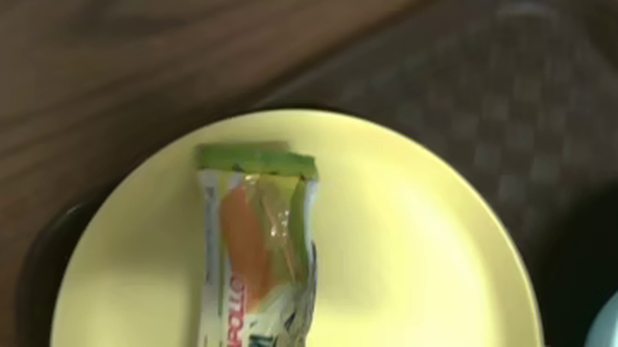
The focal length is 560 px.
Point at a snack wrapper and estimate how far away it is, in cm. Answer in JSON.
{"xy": [256, 177], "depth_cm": 23.4}
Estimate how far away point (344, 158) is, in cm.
23.7
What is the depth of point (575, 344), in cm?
22.3
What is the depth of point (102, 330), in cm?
22.5
